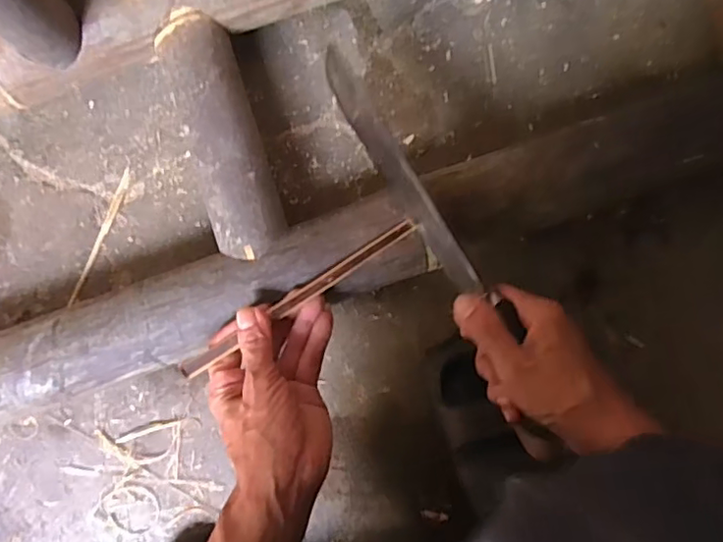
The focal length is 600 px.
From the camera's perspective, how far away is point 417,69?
1.693ft

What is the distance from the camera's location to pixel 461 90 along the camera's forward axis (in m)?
0.52

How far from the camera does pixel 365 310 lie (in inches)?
20.34

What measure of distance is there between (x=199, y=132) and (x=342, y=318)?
19.2 cm

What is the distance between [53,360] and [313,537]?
26.5cm

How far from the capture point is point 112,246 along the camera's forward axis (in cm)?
51.6

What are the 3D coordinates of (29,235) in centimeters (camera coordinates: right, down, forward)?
(-28.3, -3.1, 51.1)

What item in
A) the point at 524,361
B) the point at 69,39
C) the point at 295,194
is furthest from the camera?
the point at 295,194

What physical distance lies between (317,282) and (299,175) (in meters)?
0.12

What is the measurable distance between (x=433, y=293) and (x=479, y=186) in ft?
0.33

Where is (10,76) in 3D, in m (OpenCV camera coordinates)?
(-0.260, -0.144, 0.443)

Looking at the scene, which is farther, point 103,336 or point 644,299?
point 644,299

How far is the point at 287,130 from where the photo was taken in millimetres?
513

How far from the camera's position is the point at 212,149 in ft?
1.46

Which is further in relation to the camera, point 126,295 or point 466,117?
point 466,117

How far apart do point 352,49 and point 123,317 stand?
290 mm

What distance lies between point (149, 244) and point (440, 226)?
0.26m

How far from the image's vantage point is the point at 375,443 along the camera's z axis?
528 millimetres

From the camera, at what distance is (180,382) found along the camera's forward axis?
20.58 inches

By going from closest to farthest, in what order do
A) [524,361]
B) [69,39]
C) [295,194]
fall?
[524,361] → [69,39] → [295,194]

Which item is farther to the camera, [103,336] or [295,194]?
[295,194]

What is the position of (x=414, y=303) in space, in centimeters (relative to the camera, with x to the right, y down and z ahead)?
(4.4, 2.8, 50.3)

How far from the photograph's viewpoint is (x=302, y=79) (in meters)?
0.52
